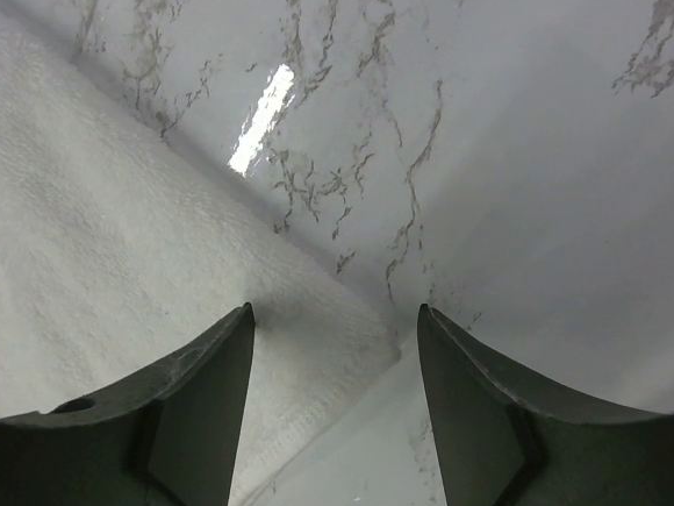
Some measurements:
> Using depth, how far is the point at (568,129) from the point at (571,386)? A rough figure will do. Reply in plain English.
Estimated: 8 cm.
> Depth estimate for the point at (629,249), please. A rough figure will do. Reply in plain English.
About 13 cm.
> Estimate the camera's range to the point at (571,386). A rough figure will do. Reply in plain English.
15 cm, roughly.
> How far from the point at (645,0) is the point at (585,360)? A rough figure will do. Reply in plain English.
About 10 cm.
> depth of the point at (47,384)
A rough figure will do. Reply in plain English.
21 cm.
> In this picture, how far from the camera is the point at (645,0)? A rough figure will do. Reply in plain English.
11 cm or so.
